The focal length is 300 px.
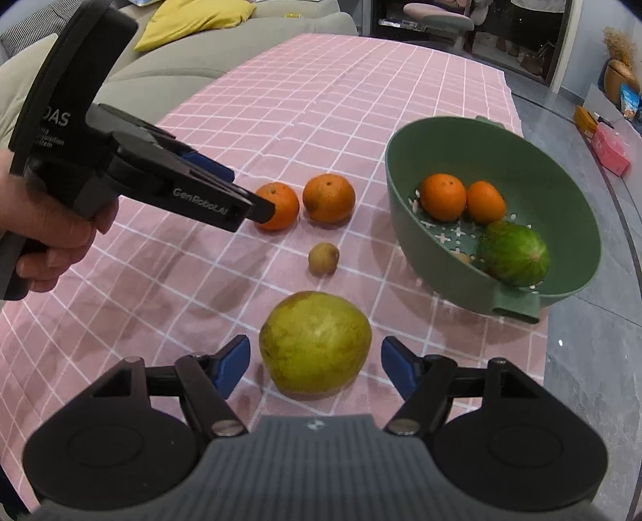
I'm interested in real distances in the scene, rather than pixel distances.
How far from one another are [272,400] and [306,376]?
0.080 metres

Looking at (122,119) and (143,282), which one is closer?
(122,119)

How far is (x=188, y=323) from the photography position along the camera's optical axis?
0.224 m

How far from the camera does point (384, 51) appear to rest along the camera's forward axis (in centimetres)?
58.2

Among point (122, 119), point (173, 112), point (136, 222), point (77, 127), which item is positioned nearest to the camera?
point (77, 127)

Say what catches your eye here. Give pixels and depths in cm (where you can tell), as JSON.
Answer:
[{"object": "grey-beige sofa", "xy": [192, 67], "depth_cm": 60.2}, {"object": "pink desk chair", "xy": [437, 20]}, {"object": "floor", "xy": [593, 380]}, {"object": "yellow cushion", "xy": [192, 20]}]

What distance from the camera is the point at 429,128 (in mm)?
240

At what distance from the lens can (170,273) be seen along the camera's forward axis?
0.821 ft

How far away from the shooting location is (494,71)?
0.566 meters

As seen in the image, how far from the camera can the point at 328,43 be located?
628mm

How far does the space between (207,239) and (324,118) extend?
0.242m

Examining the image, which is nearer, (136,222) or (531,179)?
(531,179)

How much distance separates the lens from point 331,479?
0.138ft

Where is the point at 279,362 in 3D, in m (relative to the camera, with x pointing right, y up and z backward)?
(-0.017, -0.041, -0.131)

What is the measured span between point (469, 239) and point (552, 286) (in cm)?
9.5

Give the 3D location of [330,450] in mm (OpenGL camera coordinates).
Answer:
(2, -34, -49)

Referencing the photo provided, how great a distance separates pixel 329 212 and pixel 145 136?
15.8 centimetres

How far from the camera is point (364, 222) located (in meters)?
0.274
